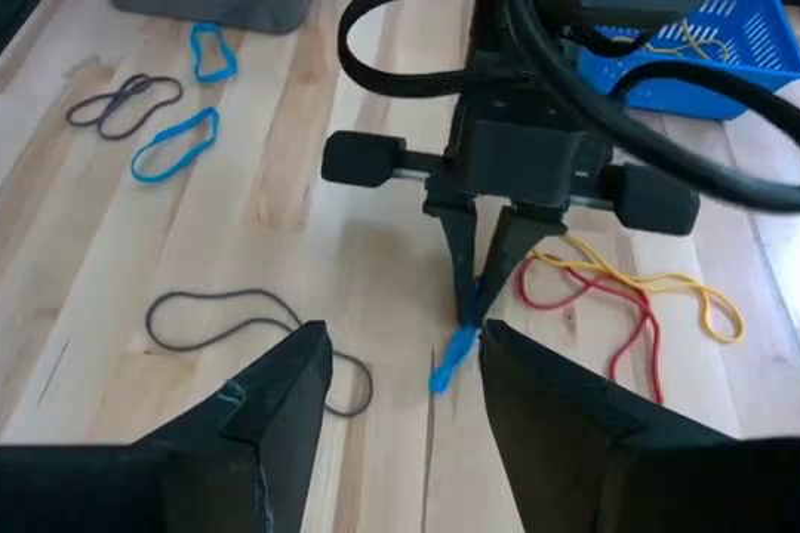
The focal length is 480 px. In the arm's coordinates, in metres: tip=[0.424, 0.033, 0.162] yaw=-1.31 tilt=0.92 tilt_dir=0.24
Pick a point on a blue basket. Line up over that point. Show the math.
Blue basket: pixel (781, 64)
Going straight down, the gripper lands at: (379, 468)
Error right in the picture ≈ 0.296 m
Error up in the picture ≈ 0.268 m
Picture right, in the arm's axes = (cos(yaw), sin(yaw)) = (cos(-1.31), sin(-1.31)) = (0.258, -0.966)
Picture up, in the arm's axes = (-sin(yaw), cos(yaw)) = (0.966, 0.258)
Move = error right · picture right + error up · picture up = 0.296 · (0.258, -0.966) + 0.268 · (0.966, 0.258) = (0.335, -0.217) m
Target = tip + move = (0.424, 0.033) + (0.335, -0.217) = (0.759, -0.184) m
Distance to move = √(0.335² + (-0.217)²) = 0.399 m
Lined up before the move (within 0.02 m)? 0.399 ≥ 0.02, so no
